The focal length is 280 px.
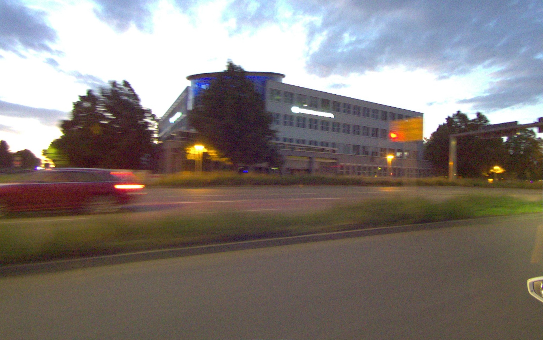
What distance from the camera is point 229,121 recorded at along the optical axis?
88.3 feet

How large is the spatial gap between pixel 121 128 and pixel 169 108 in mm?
34941

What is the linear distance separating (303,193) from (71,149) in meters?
29.1

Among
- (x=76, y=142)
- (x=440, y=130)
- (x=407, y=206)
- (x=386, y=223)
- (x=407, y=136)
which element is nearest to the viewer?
(x=386, y=223)

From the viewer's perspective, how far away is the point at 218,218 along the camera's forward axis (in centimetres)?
574

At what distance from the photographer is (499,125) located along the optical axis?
33.5 m

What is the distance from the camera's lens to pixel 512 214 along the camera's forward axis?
941 cm

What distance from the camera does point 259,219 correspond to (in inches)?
245

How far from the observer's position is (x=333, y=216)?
6631mm

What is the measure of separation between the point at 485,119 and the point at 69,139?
2466 inches

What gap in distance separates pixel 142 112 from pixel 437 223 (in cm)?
3390

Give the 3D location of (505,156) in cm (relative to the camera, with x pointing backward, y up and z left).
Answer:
(-4712, 250, -3932)

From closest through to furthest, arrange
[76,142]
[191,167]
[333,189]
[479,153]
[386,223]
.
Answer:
1. [386,223]
2. [333,189]
3. [76,142]
4. [191,167]
5. [479,153]

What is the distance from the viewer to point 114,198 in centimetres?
920

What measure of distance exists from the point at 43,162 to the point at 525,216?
4233 cm

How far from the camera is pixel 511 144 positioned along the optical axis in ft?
184

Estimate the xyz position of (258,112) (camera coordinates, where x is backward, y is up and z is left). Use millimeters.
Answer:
(-28908, 5888, 1617)

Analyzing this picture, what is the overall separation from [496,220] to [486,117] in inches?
2001

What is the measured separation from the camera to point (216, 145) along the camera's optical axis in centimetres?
2699

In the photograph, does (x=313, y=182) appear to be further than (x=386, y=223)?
Yes

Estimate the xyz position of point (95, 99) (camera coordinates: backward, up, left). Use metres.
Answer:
(-32.83, 8.26, 21.02)

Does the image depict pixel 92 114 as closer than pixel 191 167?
Yes

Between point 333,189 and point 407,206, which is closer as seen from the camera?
point 407,206
